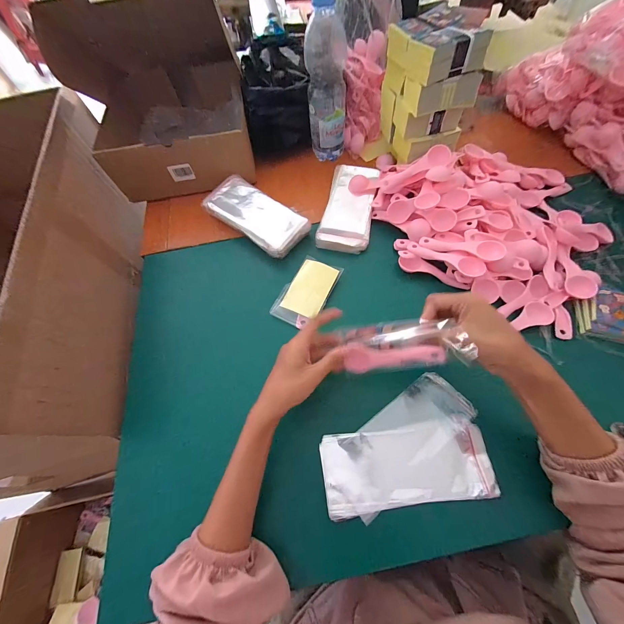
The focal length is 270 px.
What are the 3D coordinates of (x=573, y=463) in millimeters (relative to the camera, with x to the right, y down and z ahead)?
(242, 140, 247)

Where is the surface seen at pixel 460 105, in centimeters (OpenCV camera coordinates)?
(23.3, -32.5, 42.0)

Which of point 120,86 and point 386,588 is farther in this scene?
point 120,86

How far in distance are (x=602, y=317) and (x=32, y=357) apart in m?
0.69

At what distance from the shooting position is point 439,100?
401 mm

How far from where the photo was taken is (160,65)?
55.5 cm

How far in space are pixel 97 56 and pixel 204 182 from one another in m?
0.27

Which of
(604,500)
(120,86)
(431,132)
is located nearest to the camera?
(604,500)

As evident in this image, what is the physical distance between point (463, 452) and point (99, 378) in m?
0.47

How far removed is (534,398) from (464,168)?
39.4 cm

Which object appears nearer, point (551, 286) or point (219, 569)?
point (219, 569)

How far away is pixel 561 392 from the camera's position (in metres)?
0.24

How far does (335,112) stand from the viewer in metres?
0.47

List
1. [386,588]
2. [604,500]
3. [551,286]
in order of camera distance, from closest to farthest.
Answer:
[604,500] < [386,588] < [551,286]

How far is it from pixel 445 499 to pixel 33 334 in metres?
0.48

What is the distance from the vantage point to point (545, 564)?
37.3 cm

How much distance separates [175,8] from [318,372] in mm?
733

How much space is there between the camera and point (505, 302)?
385mm

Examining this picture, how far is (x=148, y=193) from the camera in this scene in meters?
0.51

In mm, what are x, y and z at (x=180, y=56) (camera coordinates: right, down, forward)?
(-275, -532, 555)

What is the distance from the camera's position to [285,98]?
0.50m

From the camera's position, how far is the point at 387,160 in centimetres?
52.6
